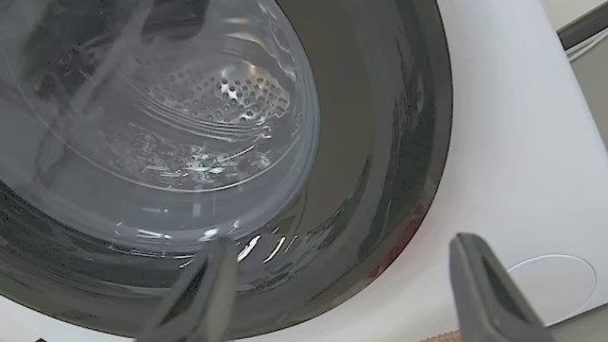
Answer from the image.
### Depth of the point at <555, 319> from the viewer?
Roughly 56.9 cm.

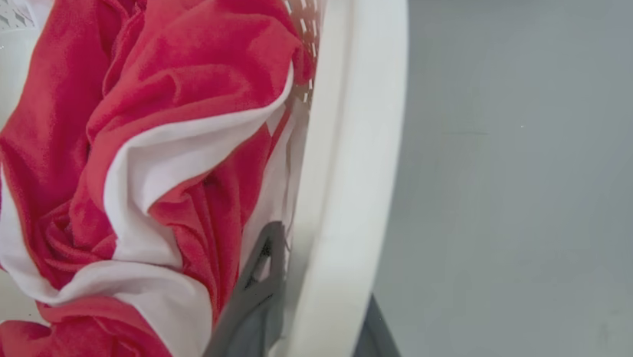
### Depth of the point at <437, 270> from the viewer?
Roughly 19.8 cm.

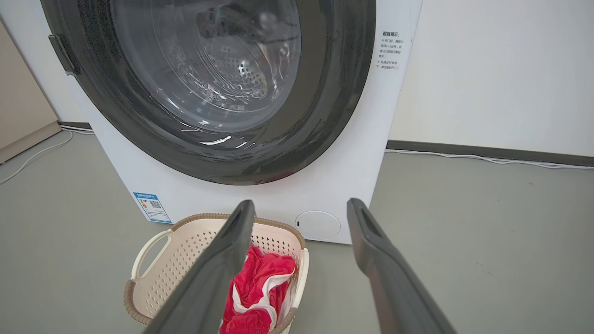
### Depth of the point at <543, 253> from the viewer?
Roughly 57.9 cm.

